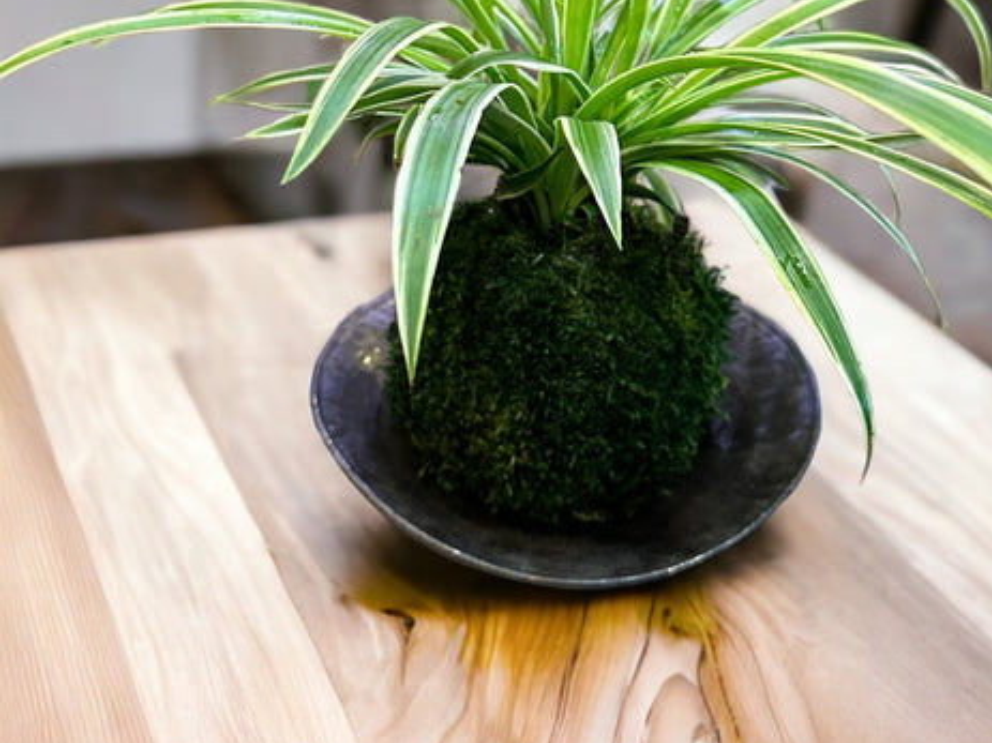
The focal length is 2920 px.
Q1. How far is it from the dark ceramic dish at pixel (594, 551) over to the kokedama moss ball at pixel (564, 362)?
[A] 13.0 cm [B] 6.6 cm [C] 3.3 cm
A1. B

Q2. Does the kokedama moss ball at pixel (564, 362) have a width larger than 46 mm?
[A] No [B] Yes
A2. B

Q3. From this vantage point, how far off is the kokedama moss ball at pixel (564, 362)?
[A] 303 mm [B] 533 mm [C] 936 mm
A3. C

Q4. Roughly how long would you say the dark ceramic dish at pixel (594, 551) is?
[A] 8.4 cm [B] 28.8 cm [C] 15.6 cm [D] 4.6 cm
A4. C

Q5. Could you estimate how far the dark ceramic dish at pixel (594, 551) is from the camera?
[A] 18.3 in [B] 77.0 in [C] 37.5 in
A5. C

